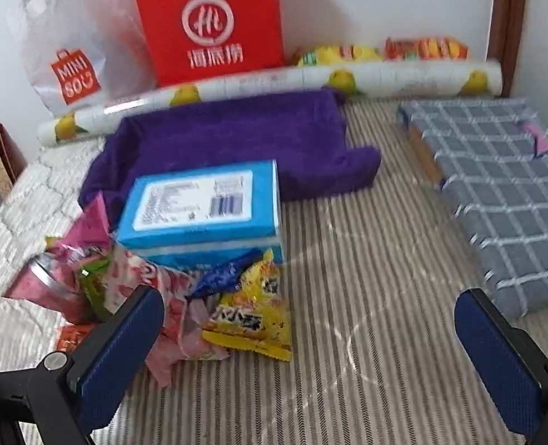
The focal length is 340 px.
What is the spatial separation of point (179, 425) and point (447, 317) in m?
0.24

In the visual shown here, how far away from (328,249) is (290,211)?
0.221 feet

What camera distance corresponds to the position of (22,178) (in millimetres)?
513

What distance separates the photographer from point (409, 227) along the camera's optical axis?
1.094 ft

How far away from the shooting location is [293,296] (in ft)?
0.98

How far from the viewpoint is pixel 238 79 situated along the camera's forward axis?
1.631ft

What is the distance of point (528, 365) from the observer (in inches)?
2.42

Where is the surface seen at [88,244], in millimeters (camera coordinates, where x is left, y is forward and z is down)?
(186, 307, 26)

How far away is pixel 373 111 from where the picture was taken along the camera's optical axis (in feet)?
1.64

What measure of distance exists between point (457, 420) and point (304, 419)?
0.12 metres

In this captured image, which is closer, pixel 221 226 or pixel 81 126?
pixel 221 226

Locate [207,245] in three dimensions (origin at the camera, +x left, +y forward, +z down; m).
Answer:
(0.060, 0.305, 0.021)

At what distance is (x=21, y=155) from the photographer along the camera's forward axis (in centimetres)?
77.4

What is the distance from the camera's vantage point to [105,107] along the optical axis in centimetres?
51.7

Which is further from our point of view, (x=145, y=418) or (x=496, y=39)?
(x=496, y=39)

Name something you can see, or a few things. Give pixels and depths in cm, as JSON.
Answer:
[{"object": "yellow packet", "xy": [253, 313], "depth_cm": 25.2}, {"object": "folded checked cloth", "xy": [520, 196], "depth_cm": 30.7}]

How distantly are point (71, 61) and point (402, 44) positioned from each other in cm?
60.7

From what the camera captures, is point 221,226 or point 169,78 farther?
point 169,78
